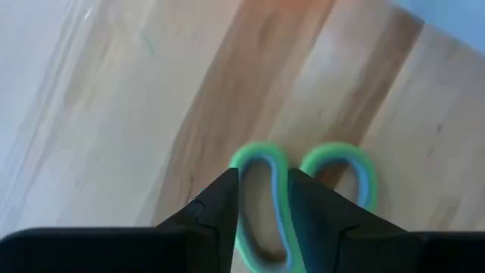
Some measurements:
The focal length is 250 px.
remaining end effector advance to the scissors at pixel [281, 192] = 0.007 meters
